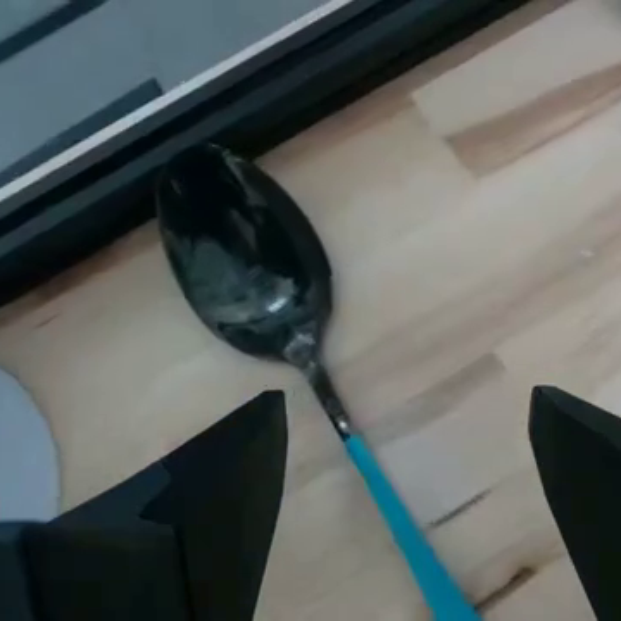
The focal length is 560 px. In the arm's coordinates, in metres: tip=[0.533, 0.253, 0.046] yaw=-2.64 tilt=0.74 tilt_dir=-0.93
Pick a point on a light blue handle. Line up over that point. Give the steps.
Light blue handle: at (394, 518)
Where the gripper would land: (414, 446)
Error right in the picture: about -0.007 m
Error up in the picture: about -0.018 m
Picture right, in the arm's axes = (cos(yaw), sin(yaw)) = (cos(-2.64), sin(-2.64)) = (-0.877, -0.481)
Picture up, in the arm's axes = (-sin(yaw), cos(yaw)) = (0.481, -0.877)
Move = error right * picture right + error up * picture up = -0.007 * (-0.877, -0.481) + (-0.018) * (0.481, -0.877) = (-0.003, 0.019) m
Goal = tip + move = (0.533, 0.253) + (-0.003, 0.019) = (0.530, 0.272) m
Distance to move = sqrt((-0.003)^2 + 0.019^2) = 0.019 m
Lined up before moving (within 0.02 m)? 0.019 < 0.02, so yes
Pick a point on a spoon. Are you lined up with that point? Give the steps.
Spoon: at (250, 273)
Where the gripper would land: (414, 446)
Error right in the picture: about -0.044 m
Error up in the picture: about 0.046 m
Picture right, in the arm's axes = (cos(yaw), sin(yaw)) = (cos(-2.64), sin(-2.64)) = (-0.877, -0.481)
Picture up, in the arm's axes = (-sin(yaw), cos(yaw)) = (0.481, -0.877)
Move = error right * picture right + error up * picture up = -0.044 * (-0.877, -0.481) + 0.046 * (0.481, -0.877) = (0.061, -0.019) m
Goal = tip + move = (0.533, 0.253) + (0.061, -0.019) = (0.594, 0.234) m
Distance to move = sqrt(0.061^2 + (-0.019)^2) = 0.064 m
Lined up (within 0.02 m)? 0.064 >= 0.02, so no
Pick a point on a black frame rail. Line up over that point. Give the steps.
Black frame rail: at (57, 225)
Where the gripper would land: (414, 446)
Error right in the picture: about -0.111 m
Error up in the picture: about 0.070 m
Picture right, in the arm's axes = (cos(yaw), sin(yaw)) = (cos(-2.64), sin(-2.64)) = (-0.877, -0.481)
Picture up, in the arm's axes = (-sin(yaw), cos(yaw)) = (0.481, -0.877)
Move = error right * picture right + error up * picture up = -0.111 * (-0.877, -0.481) + 0.070 * (0.481, -0.877) = (0.131, -0.008) m
Goal = tip + move = (0.533, 0.253) + (0.131, -0.008) = (0.664, 0.245) m
Distance to move = sqrt(0.131^2 + (-0.008)^2) = 0.131 m
Lined up before moving (within 0.02 m)? 0.131 >= 0.02, so no
